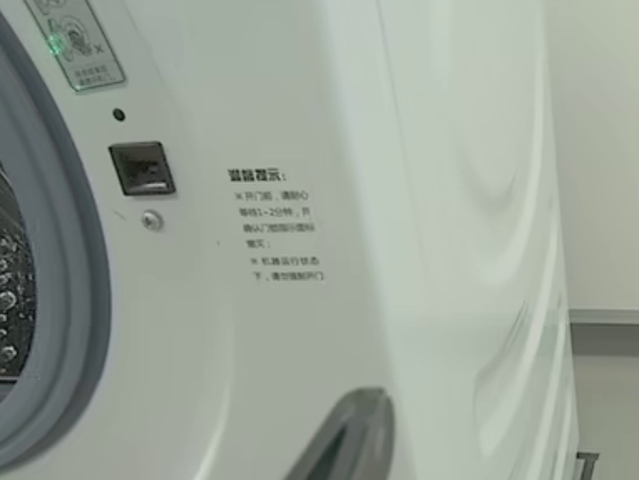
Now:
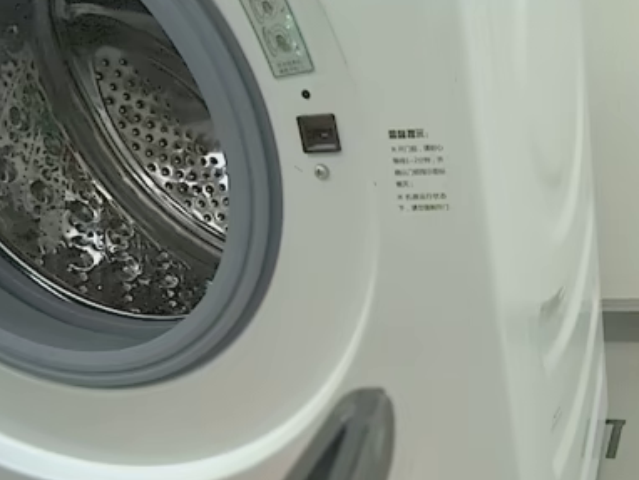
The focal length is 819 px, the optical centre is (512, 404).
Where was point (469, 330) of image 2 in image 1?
hidden
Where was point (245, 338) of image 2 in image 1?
[81, 427]
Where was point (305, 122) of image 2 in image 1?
[122, 153]
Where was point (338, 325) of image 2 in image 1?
[197, 415]
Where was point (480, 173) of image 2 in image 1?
[364, 228]
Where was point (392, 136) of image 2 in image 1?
[235, 178]
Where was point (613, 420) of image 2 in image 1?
[584, 454]
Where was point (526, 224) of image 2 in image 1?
[448, 276]
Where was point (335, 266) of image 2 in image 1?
[185, 342]
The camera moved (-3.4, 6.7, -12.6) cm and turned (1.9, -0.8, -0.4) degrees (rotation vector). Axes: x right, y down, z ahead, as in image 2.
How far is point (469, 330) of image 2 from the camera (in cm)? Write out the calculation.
In image 1: hidden, so can't triangulate
Estimated depth ≈ 48.4 cm
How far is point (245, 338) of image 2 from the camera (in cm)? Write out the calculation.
In image 1: (81, 427)
Lens distortion: small
Corrected for the turn = (81, 427) rotated by (-1.9, 0.8, 0.4) degrees = (95, 451)
Disparity in x = 95 - 245 = -150 px
Pixels from centre = 95 - 512 = -417 px
Depth = (focal length × move right - pixels from centre × move ahead) / disparity = (819 × (-3.4) - (-417) × (-12.6)) / (-150) = (-2784.6 - 5254.2) / (-150) = -8038.8 / (-150) = 53.6 cm
